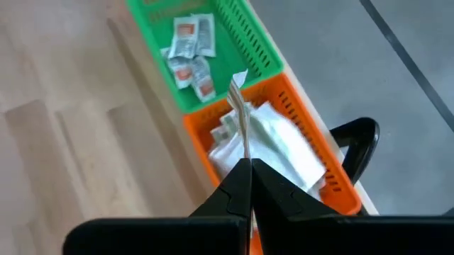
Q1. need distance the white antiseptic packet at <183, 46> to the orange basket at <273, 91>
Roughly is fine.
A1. ~12 cm.

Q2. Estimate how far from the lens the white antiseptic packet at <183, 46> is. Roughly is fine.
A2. ~27 cm.

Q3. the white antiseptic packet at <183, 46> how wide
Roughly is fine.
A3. ~3 cm.

